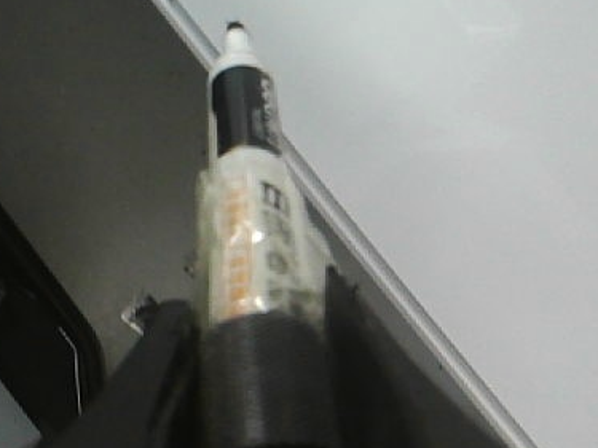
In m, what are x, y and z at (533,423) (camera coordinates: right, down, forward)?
(0.131, 0.110, 0.467)

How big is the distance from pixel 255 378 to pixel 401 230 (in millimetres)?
342

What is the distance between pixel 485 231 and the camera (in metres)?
0.41

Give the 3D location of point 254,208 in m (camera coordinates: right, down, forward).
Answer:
(-0.008, -0.003, 0.137)

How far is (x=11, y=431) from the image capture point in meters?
0.84

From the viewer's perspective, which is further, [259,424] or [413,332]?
[413,332]

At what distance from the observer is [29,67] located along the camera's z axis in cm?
107.1

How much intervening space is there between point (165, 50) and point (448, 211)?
772mm

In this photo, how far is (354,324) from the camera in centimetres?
10.3

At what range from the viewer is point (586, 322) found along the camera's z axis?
40.2cm

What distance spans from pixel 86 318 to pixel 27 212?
165 mm

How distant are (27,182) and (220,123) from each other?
0.97 meters

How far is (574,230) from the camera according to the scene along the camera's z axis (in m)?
0.37

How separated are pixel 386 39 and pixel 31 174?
0.80m

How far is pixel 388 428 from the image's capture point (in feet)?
0.28

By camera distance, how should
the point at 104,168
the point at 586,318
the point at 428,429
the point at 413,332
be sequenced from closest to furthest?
the point at 428,429 → the point at 586,318 → the point at 413,332 → the point at 104,168

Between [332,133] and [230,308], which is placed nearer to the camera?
[230,308]

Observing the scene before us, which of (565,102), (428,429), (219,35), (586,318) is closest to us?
(428,429)

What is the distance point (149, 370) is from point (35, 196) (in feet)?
3.40

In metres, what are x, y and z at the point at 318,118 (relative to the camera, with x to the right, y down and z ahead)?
(0.011, -0.059, 0.436)

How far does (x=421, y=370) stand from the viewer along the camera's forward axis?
93mm

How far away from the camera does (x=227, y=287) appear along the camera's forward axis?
0.409 ft

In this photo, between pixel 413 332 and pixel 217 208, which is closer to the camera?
pixel 217 208
